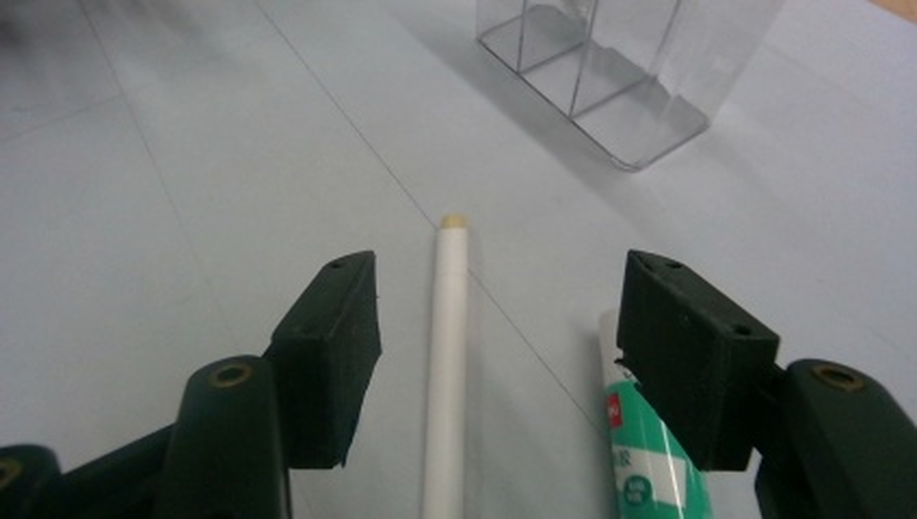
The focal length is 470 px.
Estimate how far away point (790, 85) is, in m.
0.24
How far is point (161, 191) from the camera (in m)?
0.22
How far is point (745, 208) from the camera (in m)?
0.20
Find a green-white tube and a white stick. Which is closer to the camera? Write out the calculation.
Green-white tube: pixel (636, 463), depth ≈ 13.3 cm
White stick: pixel (448, 368), depth ≈ 16.1 cm
Comparison: 13.3 < 16.1
Closer: green-white tube
